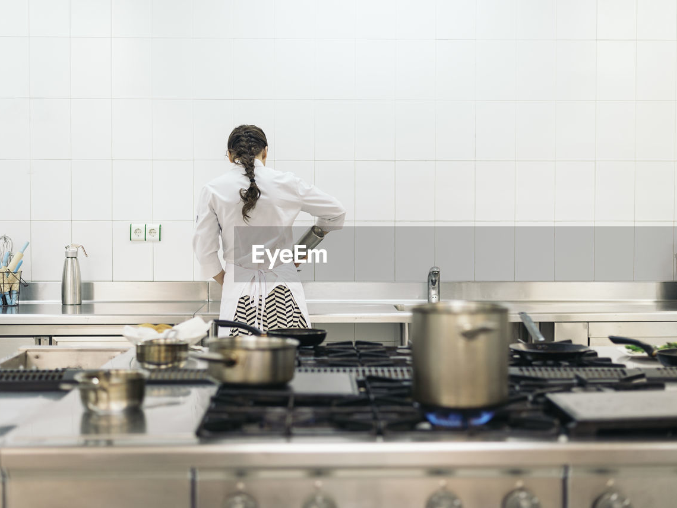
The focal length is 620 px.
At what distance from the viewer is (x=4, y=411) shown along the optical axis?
1063 mm

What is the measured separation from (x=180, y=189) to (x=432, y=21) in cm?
163

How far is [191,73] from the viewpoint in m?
3.30

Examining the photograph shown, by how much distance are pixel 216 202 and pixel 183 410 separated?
4.74 ft

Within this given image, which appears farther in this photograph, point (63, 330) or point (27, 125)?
point (27, 125)

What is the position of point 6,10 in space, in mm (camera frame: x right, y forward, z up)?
(-1740, 3273, 1275)

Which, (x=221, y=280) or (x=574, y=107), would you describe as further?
(x=574, y=107)

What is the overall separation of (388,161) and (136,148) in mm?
1341

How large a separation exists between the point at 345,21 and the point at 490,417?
2.80m

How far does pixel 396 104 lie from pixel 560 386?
2.42 metres

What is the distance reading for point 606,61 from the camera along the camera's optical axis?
3.34 metres

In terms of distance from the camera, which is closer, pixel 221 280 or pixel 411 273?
pixel 221 280

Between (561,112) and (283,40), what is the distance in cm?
155

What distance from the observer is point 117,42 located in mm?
3290

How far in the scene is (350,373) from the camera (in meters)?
1.27

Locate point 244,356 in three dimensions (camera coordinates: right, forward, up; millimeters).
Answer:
(-163, 1083, -178)

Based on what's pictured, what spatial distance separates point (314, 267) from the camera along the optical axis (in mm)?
3356

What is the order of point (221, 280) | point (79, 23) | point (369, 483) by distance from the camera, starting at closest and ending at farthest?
point (369, 483)
point (221, 280)
point (79, 23)

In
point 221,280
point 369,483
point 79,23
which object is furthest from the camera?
point 79,23

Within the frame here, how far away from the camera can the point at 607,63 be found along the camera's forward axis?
3.34 metres

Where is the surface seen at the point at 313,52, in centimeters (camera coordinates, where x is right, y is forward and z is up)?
(-13, 330, 107)

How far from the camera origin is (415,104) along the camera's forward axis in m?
3.32

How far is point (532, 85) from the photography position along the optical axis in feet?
10.9
